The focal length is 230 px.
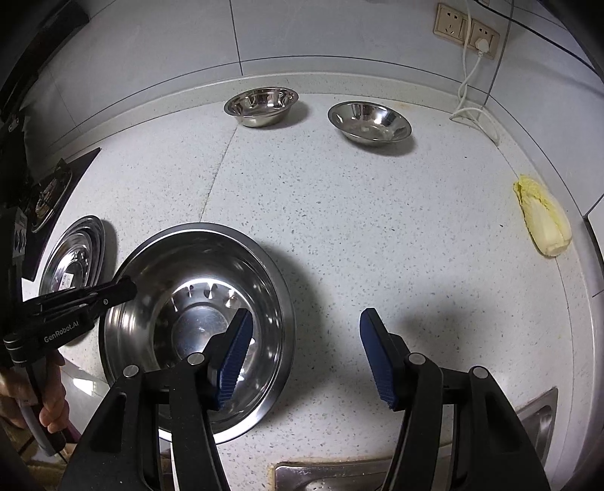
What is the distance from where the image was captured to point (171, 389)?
5.6 centimetres

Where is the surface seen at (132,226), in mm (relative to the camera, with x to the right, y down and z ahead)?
(-241, -39, 263)

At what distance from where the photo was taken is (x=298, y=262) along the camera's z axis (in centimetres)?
22.9

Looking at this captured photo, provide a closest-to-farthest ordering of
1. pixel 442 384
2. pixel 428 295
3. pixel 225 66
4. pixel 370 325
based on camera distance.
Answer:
1. pixel 442 384
2. pixel 370 325
3. pixel 428 295
4. pixel 225 66

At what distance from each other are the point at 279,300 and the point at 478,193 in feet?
1.084

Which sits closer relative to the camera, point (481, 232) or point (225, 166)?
point (481, 232)

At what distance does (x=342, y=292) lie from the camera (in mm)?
213

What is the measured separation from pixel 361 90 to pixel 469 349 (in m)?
0.500

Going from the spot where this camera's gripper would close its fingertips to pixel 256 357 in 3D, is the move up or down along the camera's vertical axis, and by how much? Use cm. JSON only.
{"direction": "down", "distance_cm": 5.1}

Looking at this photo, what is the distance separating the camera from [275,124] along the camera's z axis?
350mm

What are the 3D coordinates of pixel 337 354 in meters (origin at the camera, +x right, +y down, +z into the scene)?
(0.030, 0.087, 0.187)

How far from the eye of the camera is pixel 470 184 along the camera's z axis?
0.280 m

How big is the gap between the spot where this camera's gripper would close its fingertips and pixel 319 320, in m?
0.077

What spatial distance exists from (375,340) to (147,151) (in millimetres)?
490

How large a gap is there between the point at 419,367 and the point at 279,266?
17.5cm

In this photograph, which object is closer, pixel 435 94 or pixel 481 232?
pixel 481 232

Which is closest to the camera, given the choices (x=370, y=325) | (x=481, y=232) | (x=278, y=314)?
(x=370, y=325)

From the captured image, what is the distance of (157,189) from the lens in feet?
0.963

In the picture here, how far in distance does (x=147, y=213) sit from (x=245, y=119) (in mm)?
214

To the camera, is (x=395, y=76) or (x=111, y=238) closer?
(x=111, y=238)

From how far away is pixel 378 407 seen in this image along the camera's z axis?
161 mm

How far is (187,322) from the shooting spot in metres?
0.200

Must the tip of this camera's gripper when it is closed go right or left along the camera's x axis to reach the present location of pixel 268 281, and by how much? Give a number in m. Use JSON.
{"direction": "left", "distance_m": 0.026}

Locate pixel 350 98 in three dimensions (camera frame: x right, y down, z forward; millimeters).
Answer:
(99, -326, 401)

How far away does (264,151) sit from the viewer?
1.029 feet

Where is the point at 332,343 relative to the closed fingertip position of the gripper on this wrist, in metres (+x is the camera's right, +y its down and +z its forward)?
(0.025, 0.042, 0.062)

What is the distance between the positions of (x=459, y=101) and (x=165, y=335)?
69.5 centimetres
